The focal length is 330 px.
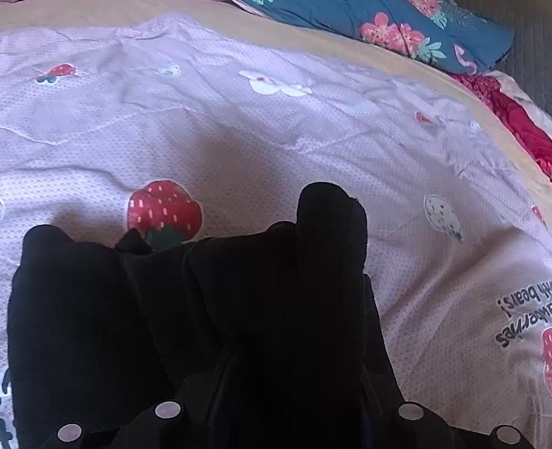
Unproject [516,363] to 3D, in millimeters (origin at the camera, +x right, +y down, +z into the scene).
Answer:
(237, 129, 244)

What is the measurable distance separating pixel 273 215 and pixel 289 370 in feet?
0.589

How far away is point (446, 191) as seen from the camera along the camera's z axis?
0.387m

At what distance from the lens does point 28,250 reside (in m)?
0.154

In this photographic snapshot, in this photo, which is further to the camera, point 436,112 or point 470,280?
point 436,112

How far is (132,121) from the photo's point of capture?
0.965ft

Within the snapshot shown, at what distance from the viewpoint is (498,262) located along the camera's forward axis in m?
0.319

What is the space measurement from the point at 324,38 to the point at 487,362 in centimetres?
73.7

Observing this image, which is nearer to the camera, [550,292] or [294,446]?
[294,446]

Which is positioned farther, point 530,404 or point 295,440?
point 530,404

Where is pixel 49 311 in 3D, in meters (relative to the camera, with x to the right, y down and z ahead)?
(-0.108, 0.037, 0.128)

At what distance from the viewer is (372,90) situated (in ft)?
1.612

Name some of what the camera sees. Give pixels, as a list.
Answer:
- black sock (320, 302)

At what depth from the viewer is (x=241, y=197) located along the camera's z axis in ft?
0.900

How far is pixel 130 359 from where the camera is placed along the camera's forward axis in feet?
0.407

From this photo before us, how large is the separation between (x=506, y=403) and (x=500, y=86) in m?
1.095

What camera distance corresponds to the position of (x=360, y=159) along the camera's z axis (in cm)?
36.0

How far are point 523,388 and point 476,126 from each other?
1.656 feet
